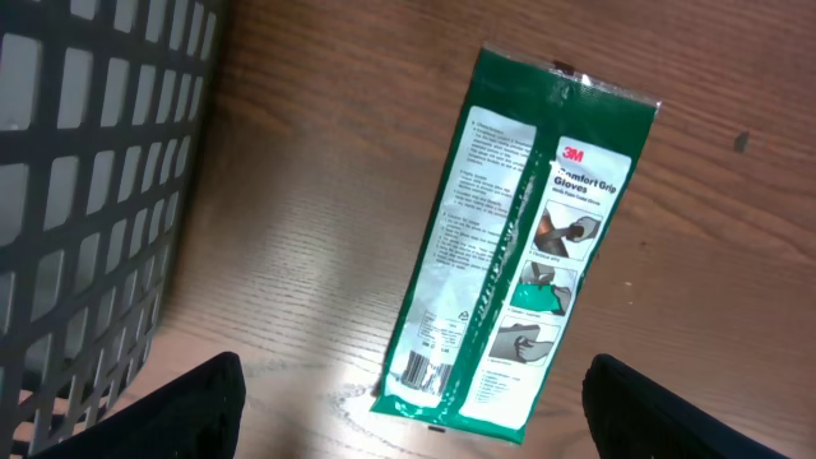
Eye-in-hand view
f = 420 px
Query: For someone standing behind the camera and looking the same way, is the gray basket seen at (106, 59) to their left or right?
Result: left
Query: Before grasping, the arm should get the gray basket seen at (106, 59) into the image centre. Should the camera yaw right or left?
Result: left
